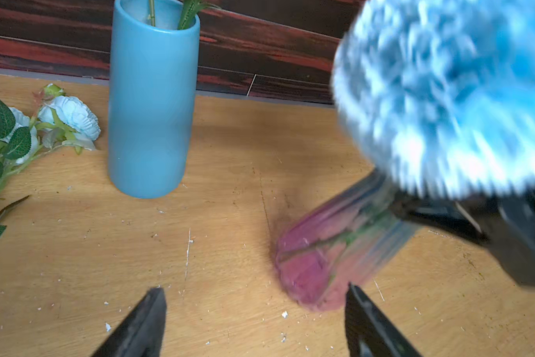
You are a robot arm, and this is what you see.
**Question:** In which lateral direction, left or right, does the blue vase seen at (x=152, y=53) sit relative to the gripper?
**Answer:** Left for the blue vase seen at (x=152, y=53).

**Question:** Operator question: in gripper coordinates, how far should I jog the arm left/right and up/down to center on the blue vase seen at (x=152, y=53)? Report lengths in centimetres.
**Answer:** Go 8.2 centimetres left and 5.6 centimetres up.

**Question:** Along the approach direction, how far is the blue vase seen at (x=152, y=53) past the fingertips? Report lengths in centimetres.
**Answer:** Estimated 17.2 centimetres.

